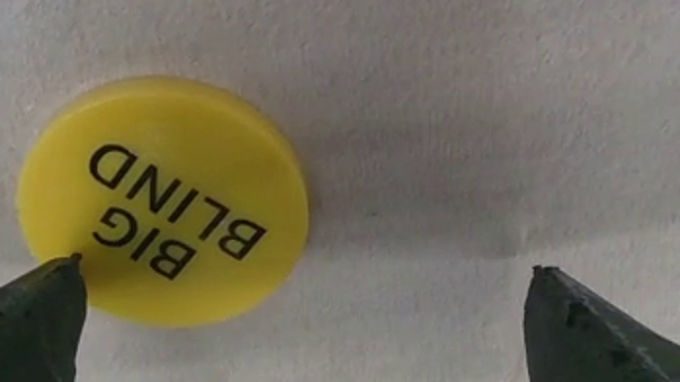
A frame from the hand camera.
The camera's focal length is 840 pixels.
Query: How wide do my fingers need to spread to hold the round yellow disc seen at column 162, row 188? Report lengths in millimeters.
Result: 49 mm.
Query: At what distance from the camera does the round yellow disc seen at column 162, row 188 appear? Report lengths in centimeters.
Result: 14.2 cm.
